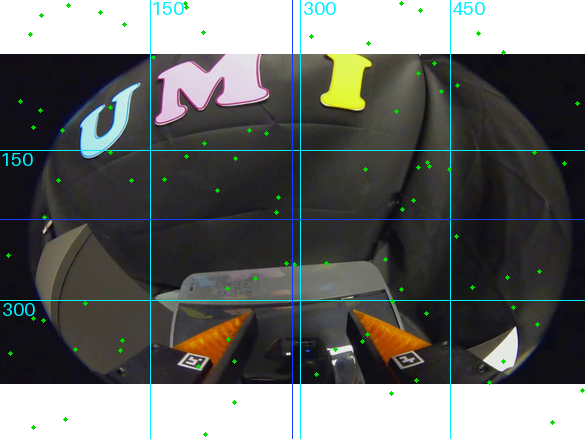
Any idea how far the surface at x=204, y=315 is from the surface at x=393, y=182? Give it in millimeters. About 794 mm
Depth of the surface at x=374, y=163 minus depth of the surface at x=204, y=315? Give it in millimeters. About 378 mm
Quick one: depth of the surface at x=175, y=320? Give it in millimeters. About 227 mm
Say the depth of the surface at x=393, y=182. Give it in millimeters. About 682 mm
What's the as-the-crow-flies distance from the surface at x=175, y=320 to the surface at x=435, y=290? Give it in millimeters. About 857 mm
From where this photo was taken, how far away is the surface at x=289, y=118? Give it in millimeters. About 491 mm
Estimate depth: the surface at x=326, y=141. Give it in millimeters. About 554 mm
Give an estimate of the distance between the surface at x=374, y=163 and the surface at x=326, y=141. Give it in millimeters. About 212 mm
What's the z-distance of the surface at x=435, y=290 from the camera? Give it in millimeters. About 540 mm
